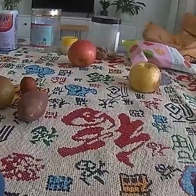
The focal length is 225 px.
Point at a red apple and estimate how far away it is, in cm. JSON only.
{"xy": [81, 53], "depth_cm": 50.7}
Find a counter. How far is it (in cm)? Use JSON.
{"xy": [102, 131], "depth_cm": 29.8}
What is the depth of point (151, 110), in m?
0.367
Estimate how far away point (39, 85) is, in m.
0.414
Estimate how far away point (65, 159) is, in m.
0.241
